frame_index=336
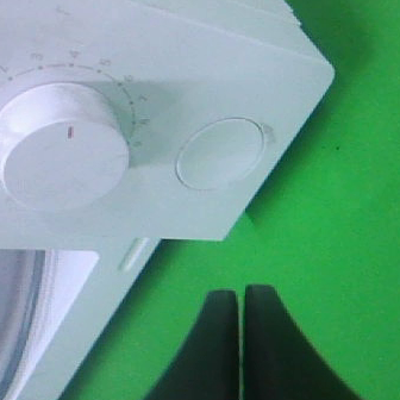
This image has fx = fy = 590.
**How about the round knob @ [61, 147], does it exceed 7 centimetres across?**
No

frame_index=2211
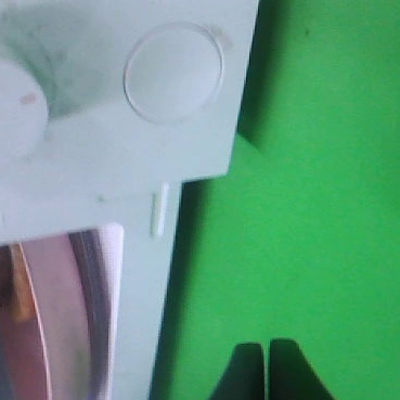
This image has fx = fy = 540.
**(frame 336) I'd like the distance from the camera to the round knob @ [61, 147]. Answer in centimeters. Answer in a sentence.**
The camera is separated from the round knob @ [61, 147] by 16.3 centimetres.

